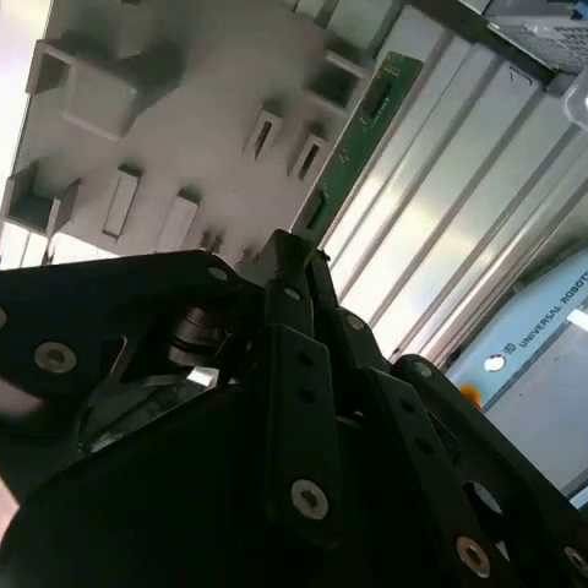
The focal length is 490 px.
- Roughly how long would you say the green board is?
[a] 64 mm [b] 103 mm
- a
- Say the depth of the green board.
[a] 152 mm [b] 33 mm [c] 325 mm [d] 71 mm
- a
